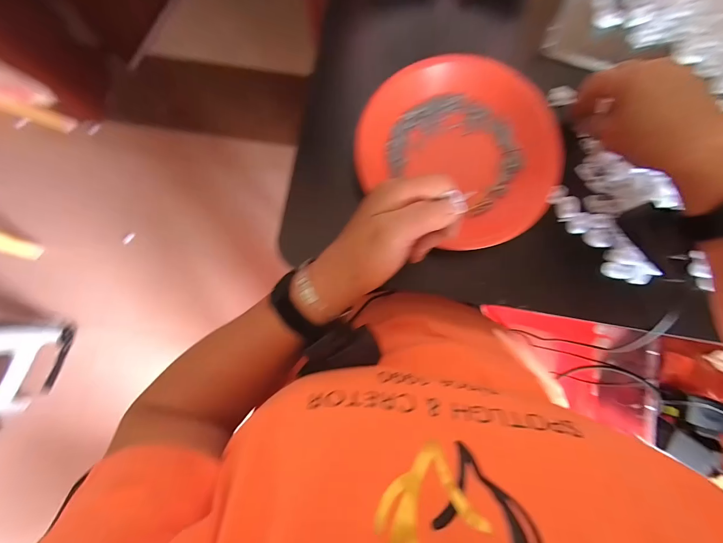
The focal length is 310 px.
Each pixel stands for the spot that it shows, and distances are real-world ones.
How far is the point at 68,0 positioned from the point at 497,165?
1.308 metres

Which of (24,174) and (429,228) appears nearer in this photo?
(429,228)

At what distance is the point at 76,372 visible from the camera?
1.070 metres

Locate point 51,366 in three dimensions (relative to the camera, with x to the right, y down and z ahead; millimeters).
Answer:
(-1008, 308, 1008)

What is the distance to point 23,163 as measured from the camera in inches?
43.31

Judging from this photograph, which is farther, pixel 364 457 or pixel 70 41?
pixel 70 41

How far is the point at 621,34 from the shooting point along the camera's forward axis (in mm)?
345

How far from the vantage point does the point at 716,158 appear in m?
0.215

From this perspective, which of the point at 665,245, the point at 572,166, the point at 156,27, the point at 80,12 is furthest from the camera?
the point at 156,27

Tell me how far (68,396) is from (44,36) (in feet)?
3.648

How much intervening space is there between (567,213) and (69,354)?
1.435 meters

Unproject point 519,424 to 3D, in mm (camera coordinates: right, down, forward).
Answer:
(97, 94, 191)

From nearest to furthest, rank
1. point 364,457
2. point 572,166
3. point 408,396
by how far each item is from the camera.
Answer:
point 364,457
point 408,396
point 572,166

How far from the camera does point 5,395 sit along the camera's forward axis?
93.6 centimetres

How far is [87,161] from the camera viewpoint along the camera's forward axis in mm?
1122

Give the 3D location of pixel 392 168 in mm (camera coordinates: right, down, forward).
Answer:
(32, -107, 322)

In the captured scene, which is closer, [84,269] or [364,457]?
[364,457]

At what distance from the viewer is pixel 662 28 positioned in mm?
340

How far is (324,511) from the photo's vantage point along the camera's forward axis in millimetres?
148

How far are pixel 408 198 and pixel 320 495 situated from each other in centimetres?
17.9

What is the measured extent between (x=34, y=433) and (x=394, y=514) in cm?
149.5

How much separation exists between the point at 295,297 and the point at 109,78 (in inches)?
52.00

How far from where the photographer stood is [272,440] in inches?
7.07
